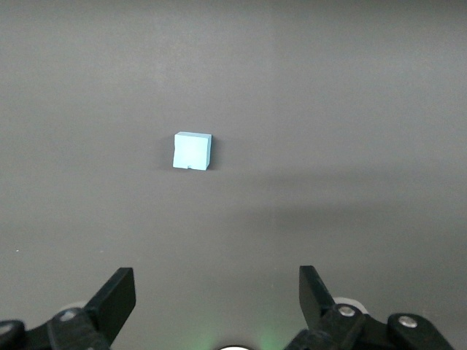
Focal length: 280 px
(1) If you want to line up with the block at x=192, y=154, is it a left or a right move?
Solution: The block at x=192, y=154 lies to the gripper's left.
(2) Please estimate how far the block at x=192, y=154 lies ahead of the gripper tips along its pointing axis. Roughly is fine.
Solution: The block at x=192, y=154 lies ahead of the gripper tips, along the gripper axis, by 35 centimeters.
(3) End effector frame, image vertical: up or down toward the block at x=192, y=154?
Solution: From the wrist cam's viewpoint, getting the tool on the block at x=192, y=154 means going up.
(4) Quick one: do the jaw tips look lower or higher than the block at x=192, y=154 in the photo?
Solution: In the photo, the jaw tips appear lower than the block at x=192, y=154.
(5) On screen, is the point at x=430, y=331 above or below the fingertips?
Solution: The point at x=430, y=331 appears below the fingertips in the shot.
